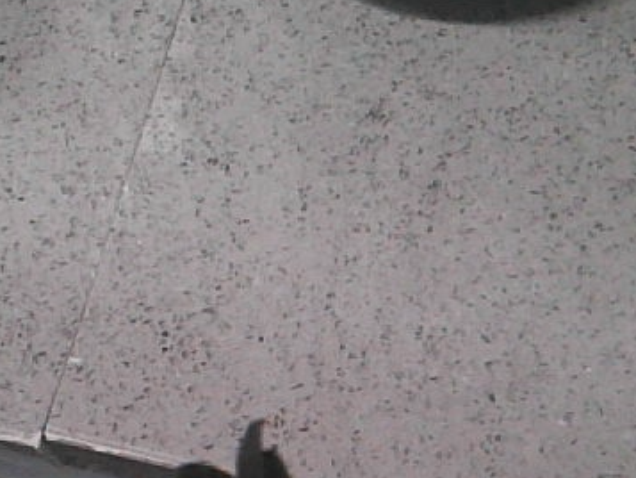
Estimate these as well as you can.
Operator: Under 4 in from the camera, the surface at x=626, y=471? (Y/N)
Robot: N
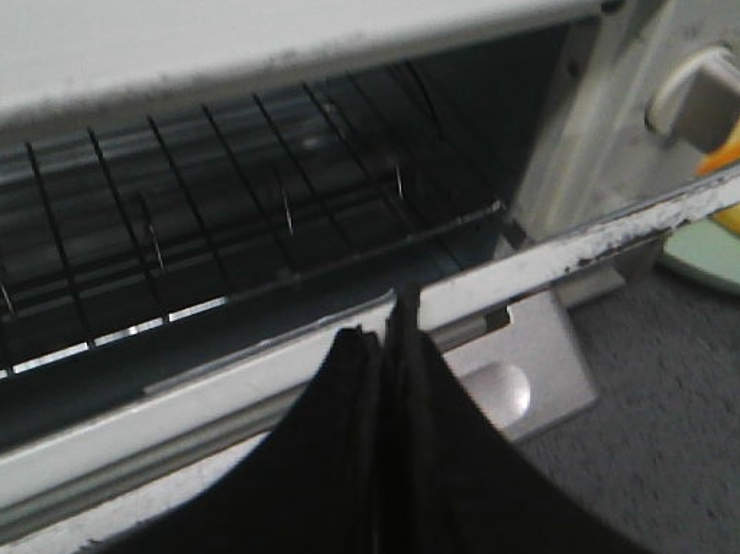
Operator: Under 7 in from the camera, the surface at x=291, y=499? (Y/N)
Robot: Y
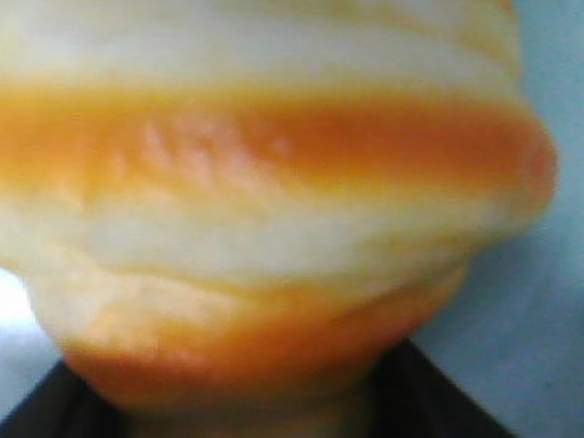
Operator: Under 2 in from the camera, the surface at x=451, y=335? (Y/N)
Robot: N
